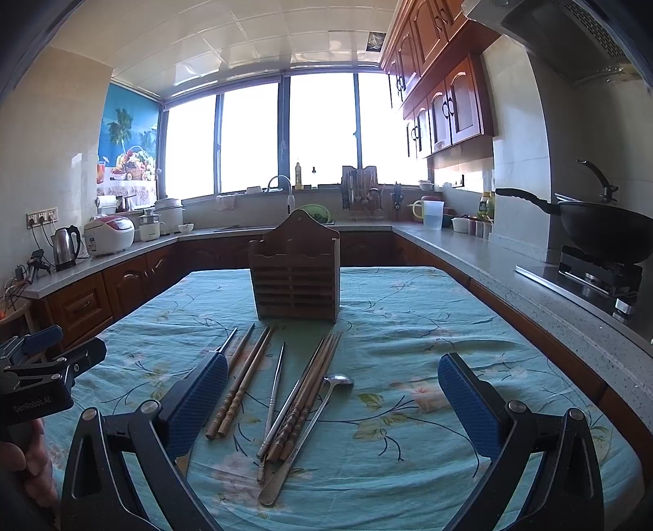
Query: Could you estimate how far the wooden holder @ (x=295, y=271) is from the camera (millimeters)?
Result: 402
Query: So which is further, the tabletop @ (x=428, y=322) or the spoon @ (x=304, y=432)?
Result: tabletop
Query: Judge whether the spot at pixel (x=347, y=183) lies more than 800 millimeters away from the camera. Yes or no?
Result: Yes
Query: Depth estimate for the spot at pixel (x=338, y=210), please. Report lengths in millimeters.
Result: 1923
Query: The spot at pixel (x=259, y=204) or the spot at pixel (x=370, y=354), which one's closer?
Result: spot at pixel (x=370, y=354)
